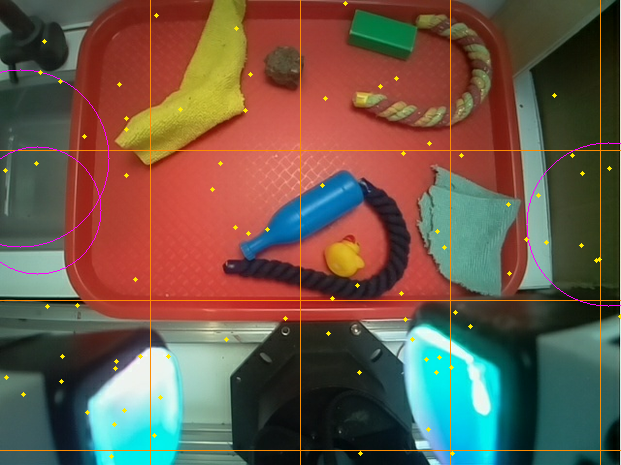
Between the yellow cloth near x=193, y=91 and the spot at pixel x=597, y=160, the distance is 354 millimeters.
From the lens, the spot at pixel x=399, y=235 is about 280 millimeters away.
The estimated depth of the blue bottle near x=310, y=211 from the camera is 264 millimeters.
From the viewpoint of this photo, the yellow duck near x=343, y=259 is 268 millimeters away.
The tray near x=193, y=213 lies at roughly 289 millimeters from the camera.
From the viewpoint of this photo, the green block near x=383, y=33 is 292 millimeters away.
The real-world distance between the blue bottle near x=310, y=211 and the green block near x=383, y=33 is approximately 188 millimeters.
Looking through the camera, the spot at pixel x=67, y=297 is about 286 millimeters away.
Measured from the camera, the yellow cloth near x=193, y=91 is 267 millimeters away.
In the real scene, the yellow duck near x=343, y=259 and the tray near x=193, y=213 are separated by 139 millimeters, point to point.
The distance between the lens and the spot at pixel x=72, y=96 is 295 millimeters.
